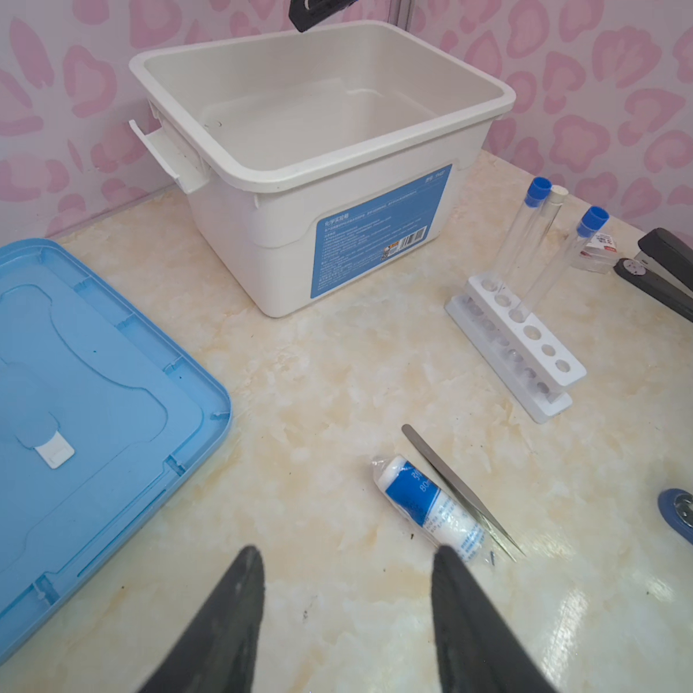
**Measured only along the gripper's pointing direction, how far away from the fingertips is the blue-labelled white bottle at (422, 501)? [inches]**
6.0

**The metal tweezers at (460, 489) is to the right of the end effector, true? Reply YES or NO.**
YES

**Gripper needs to go left or right to reach the blue-labelled white bottle at (422, 501)?**
right

**After going 10 inches forward, am I still short of the metal tweezers at (460, 489)? Reply YES or NO.**
NO

